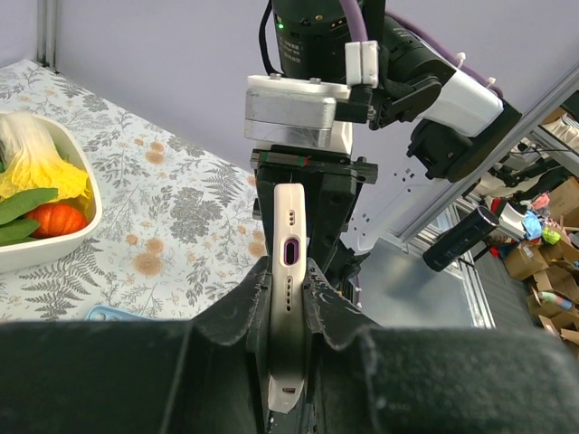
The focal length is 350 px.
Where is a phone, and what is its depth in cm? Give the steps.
Pixel: (290, 241)
Opposite edges: (285, 412), (290, 184)
Size in pixels = sqrt((290 - 285)^2 + (412 - 184)^2) = 228 px
Physical size ≈ 8.2 cm
Depth = focal length * physical size / size in pixels = 350 * 8.2 / 228 = 12.6 cm
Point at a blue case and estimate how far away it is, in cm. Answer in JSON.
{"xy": [99, 312], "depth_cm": 50.2}
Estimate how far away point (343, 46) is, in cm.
22.9
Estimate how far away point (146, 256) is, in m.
0.60
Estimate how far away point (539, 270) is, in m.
2.98
